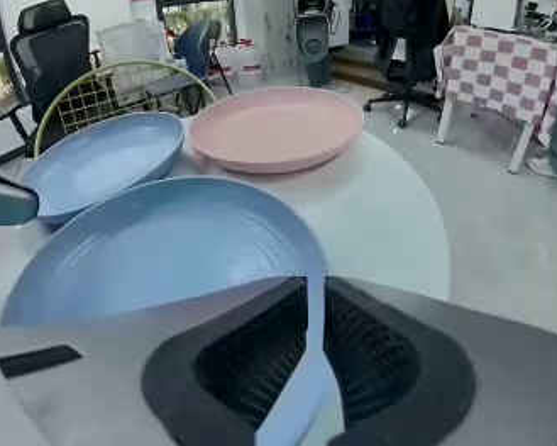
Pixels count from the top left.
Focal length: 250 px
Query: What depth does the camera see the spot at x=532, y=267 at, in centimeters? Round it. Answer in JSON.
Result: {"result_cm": 76}
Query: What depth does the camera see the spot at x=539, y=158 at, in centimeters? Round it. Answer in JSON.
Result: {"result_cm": 107}
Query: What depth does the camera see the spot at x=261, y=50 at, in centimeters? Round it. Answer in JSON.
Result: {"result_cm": 237}
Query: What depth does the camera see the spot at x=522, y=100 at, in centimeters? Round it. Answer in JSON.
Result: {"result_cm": 85}
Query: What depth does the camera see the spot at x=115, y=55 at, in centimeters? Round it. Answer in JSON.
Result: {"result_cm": 171}
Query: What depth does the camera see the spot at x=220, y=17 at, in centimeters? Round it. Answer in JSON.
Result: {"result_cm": 250}
